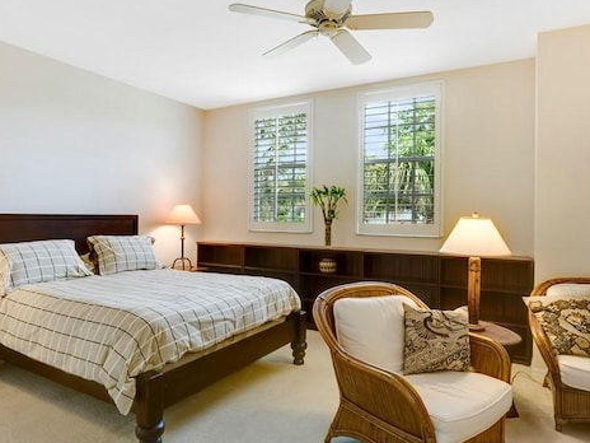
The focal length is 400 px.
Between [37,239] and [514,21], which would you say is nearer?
[514,21]

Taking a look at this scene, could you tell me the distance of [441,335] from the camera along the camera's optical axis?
2.29 meters

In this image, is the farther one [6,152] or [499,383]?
[6,152]

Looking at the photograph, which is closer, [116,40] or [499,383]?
[499,383]

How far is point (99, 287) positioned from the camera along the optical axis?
123 inches

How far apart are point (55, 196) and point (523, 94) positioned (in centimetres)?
474

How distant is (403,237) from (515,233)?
1090mm

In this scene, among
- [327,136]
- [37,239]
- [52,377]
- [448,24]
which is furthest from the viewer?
[327,136]

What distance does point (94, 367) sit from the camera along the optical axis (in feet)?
7.53

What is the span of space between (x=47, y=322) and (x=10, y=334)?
0.43 m

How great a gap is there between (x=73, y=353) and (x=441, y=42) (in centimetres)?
368

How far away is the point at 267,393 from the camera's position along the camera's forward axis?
9.65ft

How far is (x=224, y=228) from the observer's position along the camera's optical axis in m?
5.67

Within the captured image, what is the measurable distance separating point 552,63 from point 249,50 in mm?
2581

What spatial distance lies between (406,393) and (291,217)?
349 centimetres

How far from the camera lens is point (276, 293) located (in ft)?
11.0

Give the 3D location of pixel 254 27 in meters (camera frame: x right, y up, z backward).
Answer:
(-0.33, 1.57, -3.19)

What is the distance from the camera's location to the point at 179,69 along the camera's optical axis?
13.7ft

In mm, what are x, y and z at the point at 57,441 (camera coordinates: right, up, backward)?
(-1359, -1255, -2297)

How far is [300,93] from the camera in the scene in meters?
5.02

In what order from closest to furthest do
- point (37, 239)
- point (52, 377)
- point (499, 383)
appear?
point (499, 383) → point (52, 377) → point (37, 239)

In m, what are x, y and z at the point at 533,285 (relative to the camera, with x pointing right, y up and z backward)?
(2.12, -0.57, -3.52)

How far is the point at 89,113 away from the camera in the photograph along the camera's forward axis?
4310 mm
